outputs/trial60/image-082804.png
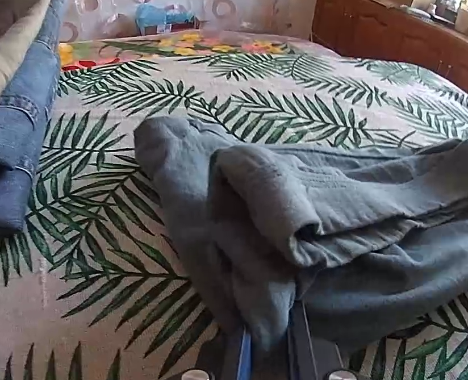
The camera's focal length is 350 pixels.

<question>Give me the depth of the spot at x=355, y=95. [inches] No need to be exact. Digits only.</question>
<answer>13</answer>
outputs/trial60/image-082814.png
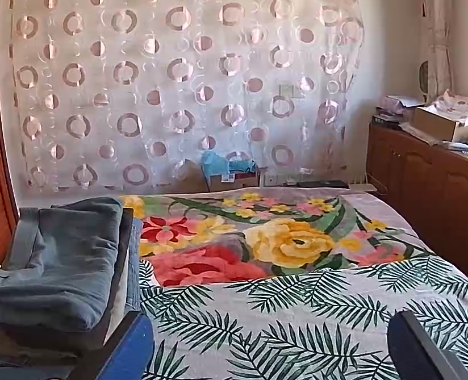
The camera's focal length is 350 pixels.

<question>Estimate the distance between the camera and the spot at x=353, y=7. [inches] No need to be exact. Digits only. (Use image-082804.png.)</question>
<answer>69</answer>
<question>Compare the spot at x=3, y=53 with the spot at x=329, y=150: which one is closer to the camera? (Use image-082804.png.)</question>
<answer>spot at x=3, y=53</answer>
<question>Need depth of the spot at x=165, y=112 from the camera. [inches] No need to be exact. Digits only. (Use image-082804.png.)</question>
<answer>11</answer>
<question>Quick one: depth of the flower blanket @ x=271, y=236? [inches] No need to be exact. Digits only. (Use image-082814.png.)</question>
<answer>47</answer>
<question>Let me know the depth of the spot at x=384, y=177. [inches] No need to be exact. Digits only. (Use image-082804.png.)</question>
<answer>8</answer>
